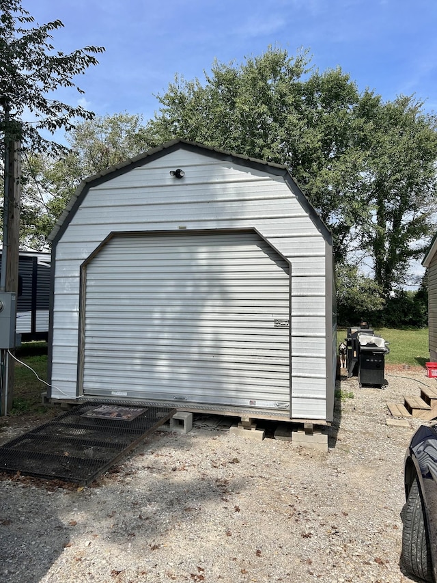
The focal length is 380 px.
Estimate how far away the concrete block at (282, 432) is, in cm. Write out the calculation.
Opposite edges: (274, 432), (291, 432)
Real size ≈ 24.4 cm
Size in the image = 291 − 274 = 17 px
Depth = focal length × real size ÷ size in the image = 380 × 24.4 ÷ 17 = 545.4 cm
